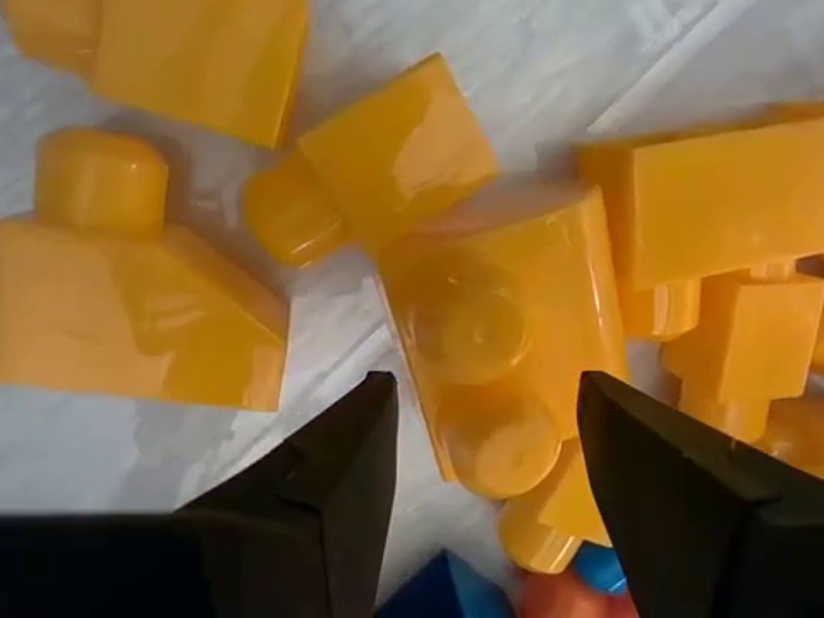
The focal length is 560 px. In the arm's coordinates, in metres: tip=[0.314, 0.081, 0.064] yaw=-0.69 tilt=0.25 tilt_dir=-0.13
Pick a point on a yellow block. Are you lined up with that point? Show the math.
Yellow block: at (496, 327)
Going straight down, the gripper lands at: (471, 387)
Gap right in the image: about 0.006 m
Gap up in the image: about 0.014 m
Image right, in the arm's axes = (cos(yaw), sin(yaw)) = (cos(-0.69), sin(-0.69)) = (0.771, -0.637)
Image up, in the arm's axes = (-sin(yaw), cos(yaw)) = (0.637, 0.771)
Move = gap right * image right + gap up * image up = 0.006 * (0.771, -0.637) + 0.014 * (0.637, 0.771) = (0.014, 0.007) m
New position = tip + move = (0.314, 0.081) + (0.014, 0.007) = (0.328, 0.088) m
Length of the move = sqrt(0.014^2 + 0.007^2) = 0.016 m
Lined up (within 0.02 m)? 0.016 < 0.02, so yes
